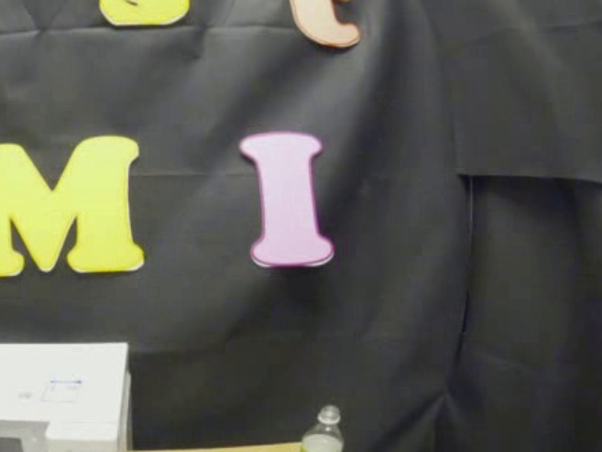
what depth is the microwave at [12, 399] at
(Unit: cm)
39.2
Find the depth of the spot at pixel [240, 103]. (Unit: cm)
90.2
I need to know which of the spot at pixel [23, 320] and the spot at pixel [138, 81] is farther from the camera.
spot at pixel [138, 81]
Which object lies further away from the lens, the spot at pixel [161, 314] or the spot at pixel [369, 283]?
spot at pixel [369, 283]
